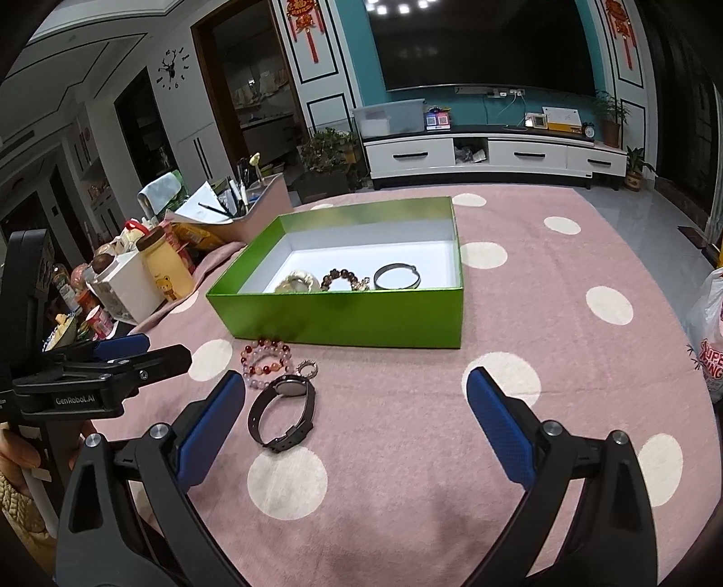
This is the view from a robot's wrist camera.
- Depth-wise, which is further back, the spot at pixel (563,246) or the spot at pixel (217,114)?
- It's the spot at pixel (217,114).
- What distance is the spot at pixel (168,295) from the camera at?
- 43.4 cm from the camera.
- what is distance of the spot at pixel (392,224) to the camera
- 39.9 cm.
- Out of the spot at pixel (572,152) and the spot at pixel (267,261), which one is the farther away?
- The spot at pixel (572,152) is further.
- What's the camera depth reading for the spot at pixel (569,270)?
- Around 28.9 cm.
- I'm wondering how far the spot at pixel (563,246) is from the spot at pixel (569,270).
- About 6.1 cm, straight-line.
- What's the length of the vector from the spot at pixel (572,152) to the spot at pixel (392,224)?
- roughly 188.6 cm
